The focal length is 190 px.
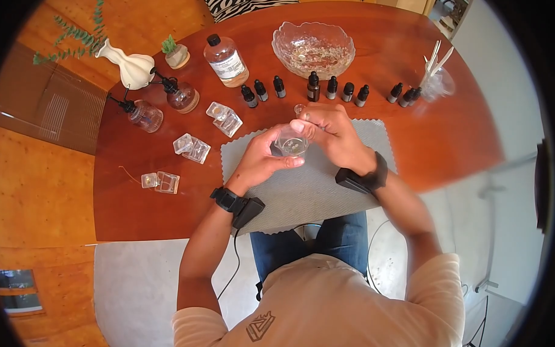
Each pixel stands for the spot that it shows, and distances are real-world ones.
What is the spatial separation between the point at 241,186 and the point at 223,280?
3.437 ft

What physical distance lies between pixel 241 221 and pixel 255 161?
122mm

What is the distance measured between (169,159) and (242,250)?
824 mm

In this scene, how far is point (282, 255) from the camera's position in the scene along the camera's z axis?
21.76 inches

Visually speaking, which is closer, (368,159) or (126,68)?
(368,159)

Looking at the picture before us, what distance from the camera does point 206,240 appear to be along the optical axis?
32.3 centimetres

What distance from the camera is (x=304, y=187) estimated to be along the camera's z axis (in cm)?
37.3

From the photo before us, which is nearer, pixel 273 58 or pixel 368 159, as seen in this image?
pixel 368 159

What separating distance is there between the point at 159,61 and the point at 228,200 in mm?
617

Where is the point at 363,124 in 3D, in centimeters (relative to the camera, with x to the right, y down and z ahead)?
(19.2, -11.1, 37.6)

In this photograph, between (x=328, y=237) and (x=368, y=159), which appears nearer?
(x=368, y=159)

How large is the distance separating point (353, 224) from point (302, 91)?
441 millimetres

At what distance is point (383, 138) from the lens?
36.4 centimetres

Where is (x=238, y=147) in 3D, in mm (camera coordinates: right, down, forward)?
(-85, -59, 407)

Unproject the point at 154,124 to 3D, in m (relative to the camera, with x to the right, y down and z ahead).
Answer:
(-0.357, -0.152, 0.449)

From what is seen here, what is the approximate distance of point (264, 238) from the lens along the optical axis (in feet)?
1.944

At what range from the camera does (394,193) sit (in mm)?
280

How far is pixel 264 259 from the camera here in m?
0.572

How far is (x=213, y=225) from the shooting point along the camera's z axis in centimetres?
32.9

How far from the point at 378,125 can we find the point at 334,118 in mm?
217

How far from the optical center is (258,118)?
43.1 centimetres
